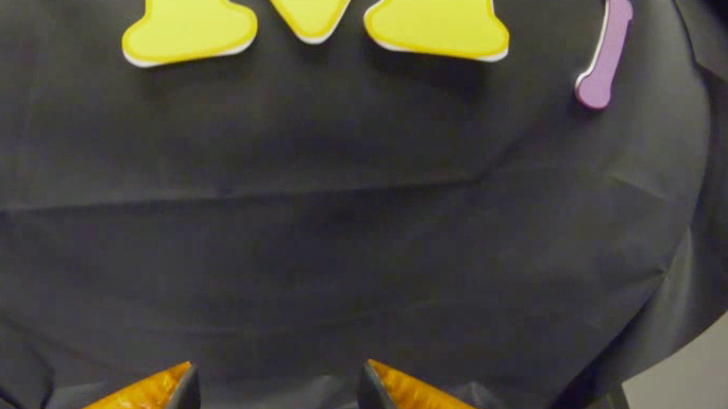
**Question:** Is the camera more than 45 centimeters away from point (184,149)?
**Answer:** nope

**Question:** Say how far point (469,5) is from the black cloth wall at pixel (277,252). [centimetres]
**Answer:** 39.1 centimeters

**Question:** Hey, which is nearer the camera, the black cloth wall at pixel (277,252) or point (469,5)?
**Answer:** point (469,5)

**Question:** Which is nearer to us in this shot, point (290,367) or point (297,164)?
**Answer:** point (297,164)

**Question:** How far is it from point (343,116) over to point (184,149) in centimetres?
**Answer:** 15.9 centimeters

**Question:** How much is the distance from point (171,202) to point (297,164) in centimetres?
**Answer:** 14.4 centimeters

